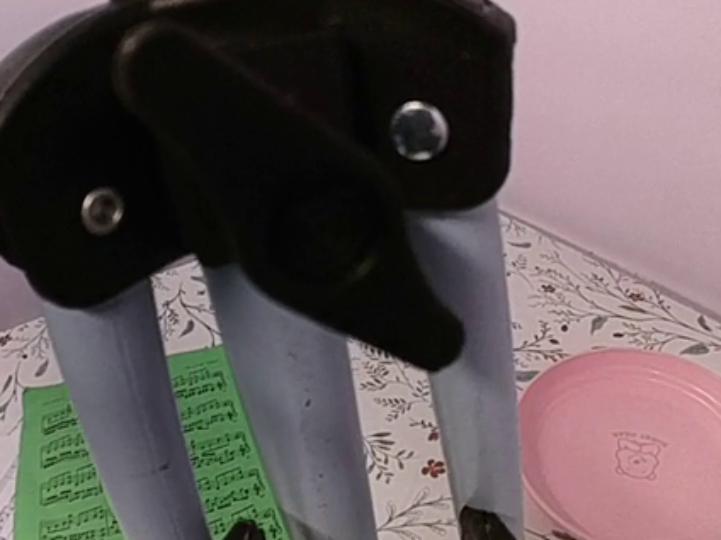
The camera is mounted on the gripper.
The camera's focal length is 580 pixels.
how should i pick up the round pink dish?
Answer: grip it gently by its raised rim and keep it level as you lift.
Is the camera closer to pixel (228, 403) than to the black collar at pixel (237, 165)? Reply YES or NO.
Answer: NO
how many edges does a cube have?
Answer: twelve edges
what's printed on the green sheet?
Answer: it has rows of black music notation on it.
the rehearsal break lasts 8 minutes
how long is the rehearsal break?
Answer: 8 minutes
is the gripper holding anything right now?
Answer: not that i can see
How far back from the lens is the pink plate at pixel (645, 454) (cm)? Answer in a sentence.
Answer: The range from the camera to the pink plate at pixel (645, 454) is 37.4 centimetres.
